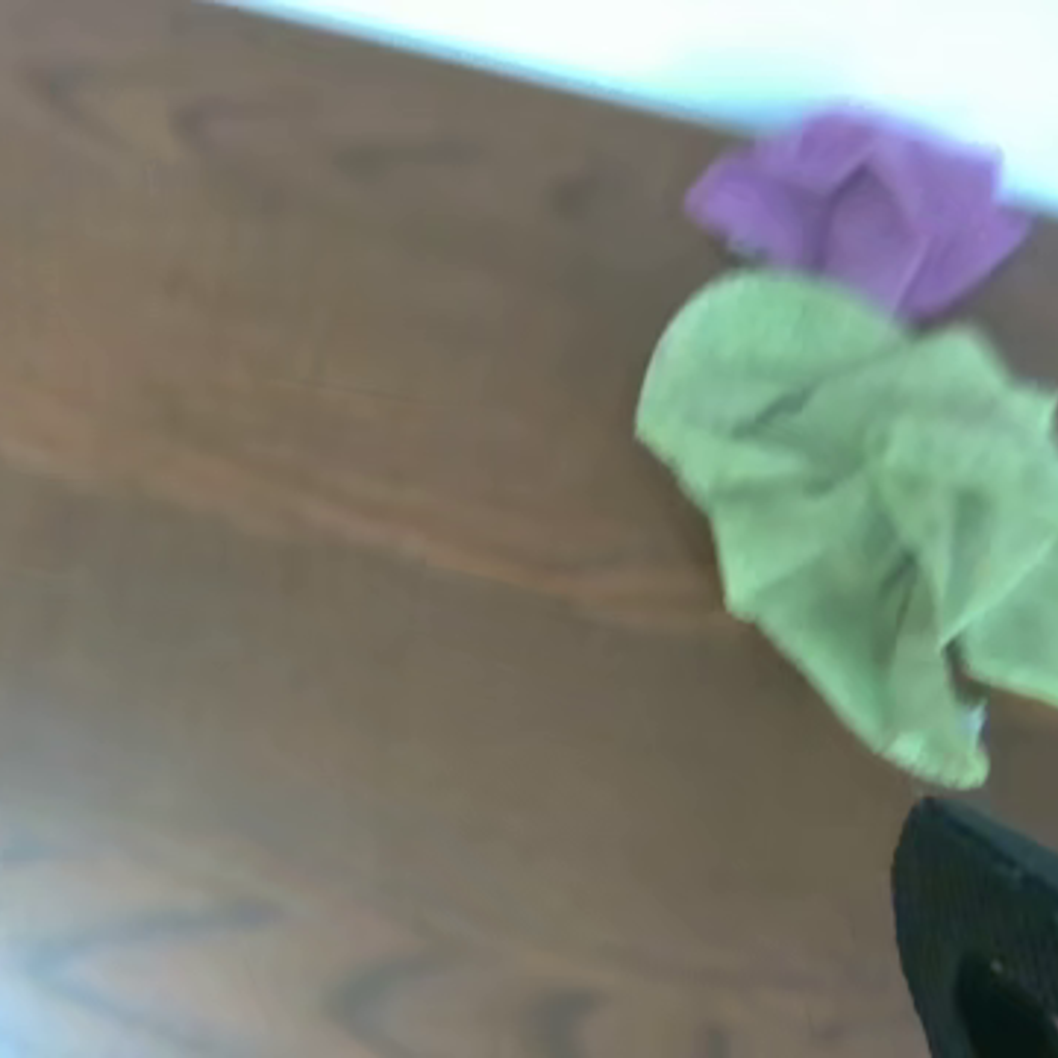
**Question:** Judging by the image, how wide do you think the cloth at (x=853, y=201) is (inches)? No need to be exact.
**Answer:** 4 inches

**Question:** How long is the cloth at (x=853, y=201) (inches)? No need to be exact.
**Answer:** 7 inches

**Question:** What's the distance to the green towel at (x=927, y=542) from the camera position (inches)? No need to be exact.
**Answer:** 18 inches

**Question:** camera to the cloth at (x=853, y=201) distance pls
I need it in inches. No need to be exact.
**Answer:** 22 inches

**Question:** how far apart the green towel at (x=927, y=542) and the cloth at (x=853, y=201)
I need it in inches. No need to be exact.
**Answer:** 9 inches

